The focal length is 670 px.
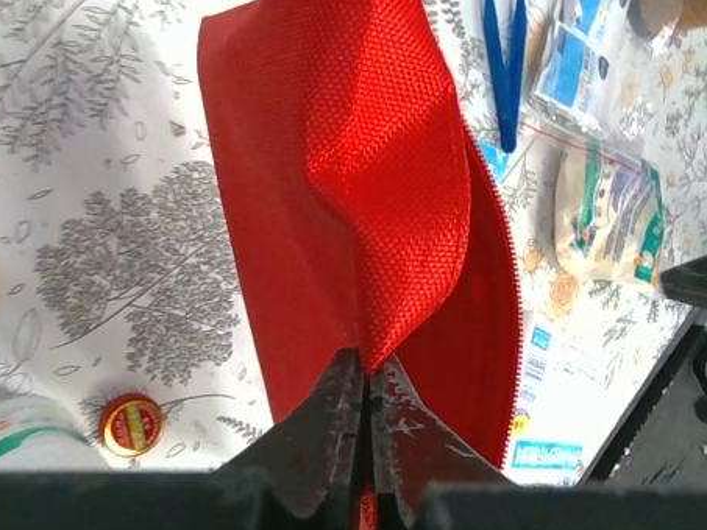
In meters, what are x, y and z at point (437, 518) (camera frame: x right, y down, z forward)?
(0.004, 0.013, 0.033)

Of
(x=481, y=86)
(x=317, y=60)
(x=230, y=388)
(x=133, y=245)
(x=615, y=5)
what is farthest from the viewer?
(x=615, y=5)

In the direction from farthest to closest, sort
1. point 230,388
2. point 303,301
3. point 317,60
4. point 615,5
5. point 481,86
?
point 615,5
point 481,86
point 230,388
point 303,301
point 317,60

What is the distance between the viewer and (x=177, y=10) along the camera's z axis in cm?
28.1

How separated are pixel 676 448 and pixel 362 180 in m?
0.475

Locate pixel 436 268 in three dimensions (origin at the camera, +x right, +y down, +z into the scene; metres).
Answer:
(0.016, 0.001, 0.128)

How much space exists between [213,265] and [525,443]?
20.9 cm

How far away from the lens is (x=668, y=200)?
18.84 inches

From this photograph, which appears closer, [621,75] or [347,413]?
[347,413]

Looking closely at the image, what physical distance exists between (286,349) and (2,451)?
10.7 centimetres

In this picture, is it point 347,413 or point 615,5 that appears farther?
point 615,5

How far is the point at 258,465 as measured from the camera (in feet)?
0.271

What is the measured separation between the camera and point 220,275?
29.9 centimetres

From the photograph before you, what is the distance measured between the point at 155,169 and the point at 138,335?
0.229 feet

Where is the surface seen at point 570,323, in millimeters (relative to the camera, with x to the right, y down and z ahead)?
(141, 38, 430)

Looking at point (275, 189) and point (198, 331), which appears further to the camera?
point (198, 331)

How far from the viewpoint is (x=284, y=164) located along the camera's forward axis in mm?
139

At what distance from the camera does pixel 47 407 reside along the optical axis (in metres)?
0.253

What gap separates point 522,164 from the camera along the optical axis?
39.5 cm

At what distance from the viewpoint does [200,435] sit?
0.985ft

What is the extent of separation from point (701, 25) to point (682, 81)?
0.224ft

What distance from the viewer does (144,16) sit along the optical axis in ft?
0.898

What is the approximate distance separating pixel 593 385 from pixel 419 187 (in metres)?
0.345
